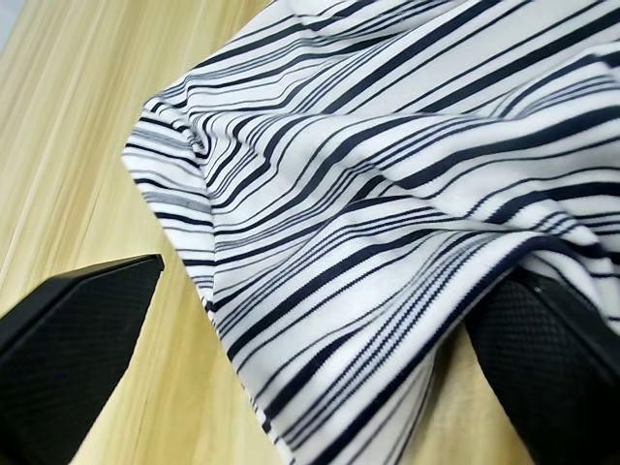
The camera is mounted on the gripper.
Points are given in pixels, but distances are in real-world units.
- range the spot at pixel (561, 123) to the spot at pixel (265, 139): 0.092 meters.
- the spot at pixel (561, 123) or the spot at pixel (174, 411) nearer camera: The spot at pixel (561, 123).
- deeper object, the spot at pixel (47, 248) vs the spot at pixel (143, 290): The spot at pixel (47, 248).
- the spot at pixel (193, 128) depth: 0.156 meters.
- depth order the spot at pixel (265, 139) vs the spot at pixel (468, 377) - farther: The spot at pixel (265, 139).
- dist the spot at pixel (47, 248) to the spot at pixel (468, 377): 0.297 meters.
